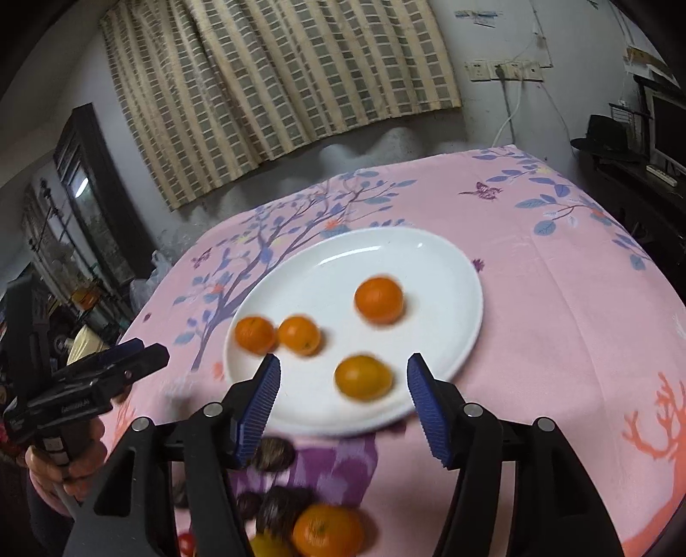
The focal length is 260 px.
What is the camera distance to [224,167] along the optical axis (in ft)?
2.937

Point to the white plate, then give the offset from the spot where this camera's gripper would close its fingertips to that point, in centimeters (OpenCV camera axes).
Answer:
[429, 266], offset (8.7, -6.3, 13.6)

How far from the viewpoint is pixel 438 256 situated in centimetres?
26.1

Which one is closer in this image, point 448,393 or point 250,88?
point 448,393

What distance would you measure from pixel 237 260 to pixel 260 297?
0.663ft

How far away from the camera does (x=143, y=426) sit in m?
0.058

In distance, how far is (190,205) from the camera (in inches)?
46.59

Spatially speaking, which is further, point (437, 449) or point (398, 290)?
point (398, 290)

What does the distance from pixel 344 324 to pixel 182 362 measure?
240mm

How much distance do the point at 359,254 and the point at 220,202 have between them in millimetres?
1118

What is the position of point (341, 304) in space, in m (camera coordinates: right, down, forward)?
(-0.003, 0.014, 0.284)

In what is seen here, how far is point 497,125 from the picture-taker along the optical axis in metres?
0.756

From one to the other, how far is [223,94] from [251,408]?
3.449 feet

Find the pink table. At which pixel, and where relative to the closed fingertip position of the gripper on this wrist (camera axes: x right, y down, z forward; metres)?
[558,300], offset (0.189, -0.029, 0.049)

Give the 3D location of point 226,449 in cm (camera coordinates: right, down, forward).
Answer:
(-3.4, 4.6, 6.1)

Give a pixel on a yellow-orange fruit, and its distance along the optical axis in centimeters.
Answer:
(363, 377), 16.9 centimeters

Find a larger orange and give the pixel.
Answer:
(328, 531)

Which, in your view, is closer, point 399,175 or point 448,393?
point 448,393

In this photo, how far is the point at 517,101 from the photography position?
2.156 feet

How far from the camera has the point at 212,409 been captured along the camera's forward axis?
72mm

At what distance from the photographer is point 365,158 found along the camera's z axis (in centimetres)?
96.0
